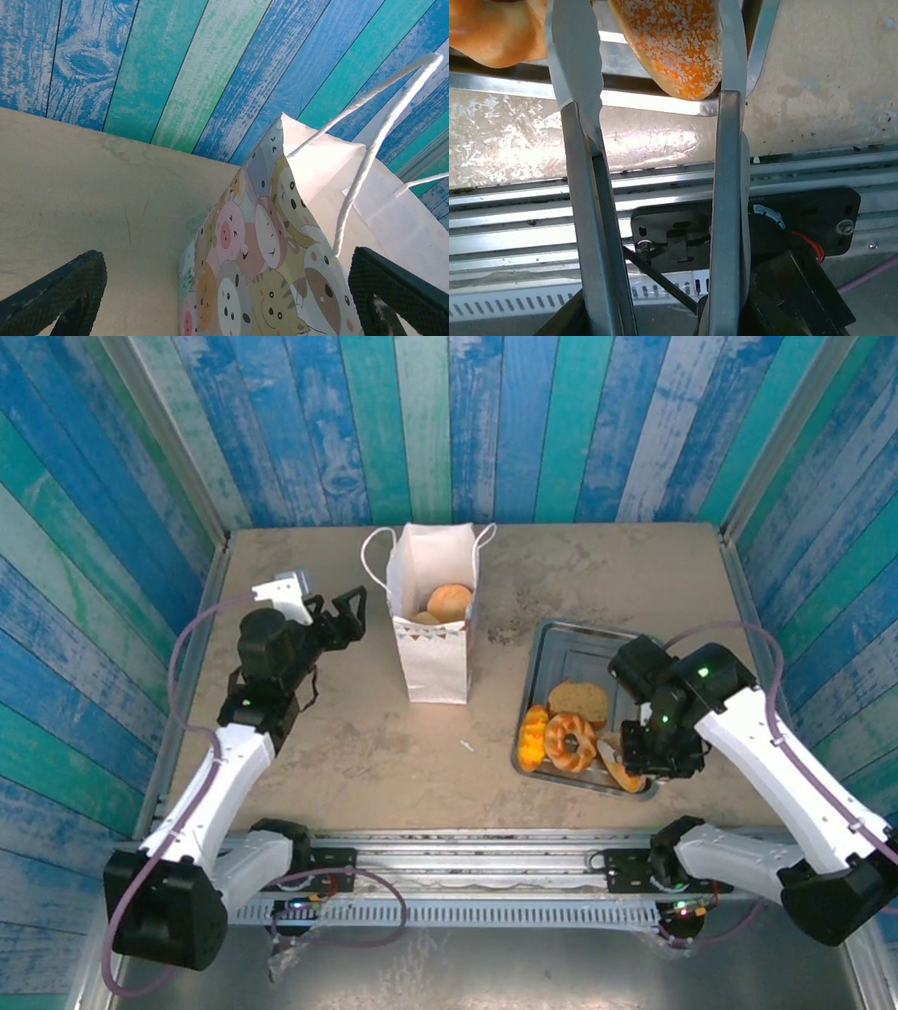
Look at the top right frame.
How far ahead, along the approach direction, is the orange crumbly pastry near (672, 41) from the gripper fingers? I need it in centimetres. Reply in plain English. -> Ignoring sideways offset, the orange crumbly pastry near (672, 41) is ahead of the fingertips along the tool axis by 12.0 centimetres.
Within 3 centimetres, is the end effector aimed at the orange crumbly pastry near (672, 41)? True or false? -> false
